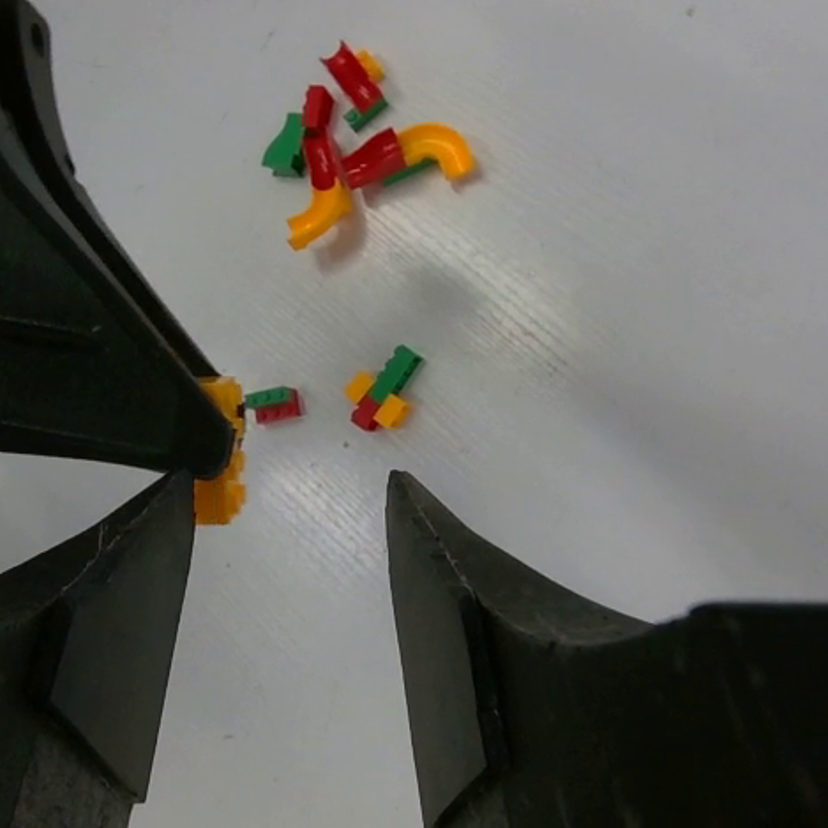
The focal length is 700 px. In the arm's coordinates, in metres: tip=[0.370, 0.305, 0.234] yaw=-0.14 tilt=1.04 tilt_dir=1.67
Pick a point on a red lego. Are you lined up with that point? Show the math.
Red lego: at (378, 158)
Spot straight below the gripper: (469, 483)
Gap right in the image ≈ -0.038 m
Gap up in the image ≈ 0.166 m
Image right, in the arm's axes = (cos(yaw), sin(yaw)) = (cos(-0.14), sin(-0.14)) = (0.990, -0.140)
Image up, in the arm's axes = (-sin(yaw), cos(yaw)) = (0.140, 0.990)
Move = gap right * image right + gap up * image up = -0.038 * (0.990, -0.140) + 0.166 * (0.140, 0.990) = (-0.014, 0.170) m
New position = tip + move = (0.370, 0.305) + (-0.014, 0.170) = (0.356, 0.475) m
Distance to move = sqrt((-0.014)^2 + 0.170^2) = 0.171 m
Lined up (within 0.02 m)? 0.171 >= 0.02, so no
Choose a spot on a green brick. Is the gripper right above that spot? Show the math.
Green brick: at (272, 396)
Spot straight below the gripper: (469, 483)
Gap right in the image ≈ -0.100 m
Gap up in the image ≈ 0.045 m
Image right, in the arm's axes = (cos(yaw), sin(yaw)) = (cos(-0.14), sin(-0.14)) = (0.990, -0.140)
Image up, in the arm's axes = (-sin(yaw), cos(yaw)) = (0.140, 0.990)
Move = gap right * image right + gap up * image up = -0.100 * (0.990, -0.140) + 0.045 * (0.140, 0.990) = (-0.093, 0.059) m
New position = tip + move = (0.370, 0.305) + (-0.093, 0.059) = (0.277, 0.364) m
Distance to move = sqrt((-0.093)^2 + 0.059^2) = 0.110 m
Lined up (within 0.02 m)? 0.110 >= 0.02, so no
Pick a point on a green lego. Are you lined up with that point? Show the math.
Green lego: at (406, 361)
Spot straight below the gripper: (469, 483)
Gap right in the image ≈ -0.027 m
Gap up in the image ≈ 0.061 m
Image right, in the arm's axes = (cos(yaw), sin(yaw)) = (cos(-0.14), sin(-0.14)) = (0.990, -0.140)
Image up, in the arm's axes = (-sin(yaw), cos(yaw)) = (0.140, 0.990)
Move = gap right * image right + gap up * image up = -0.027 * (0.990, -0.140) + 0.061 * (0.140, 0.990) = (-0.018, 0.064) m
New position = tip + move = (0.370, 0.305) + (-0.018, 0.064) = (0.352, 0.369) m
Distance to move = sqrt((-0.018)^2 + 0.064^2) = 0.066 m
Lined up (within 0.02 m)? 0.066 >= 0.02, so no
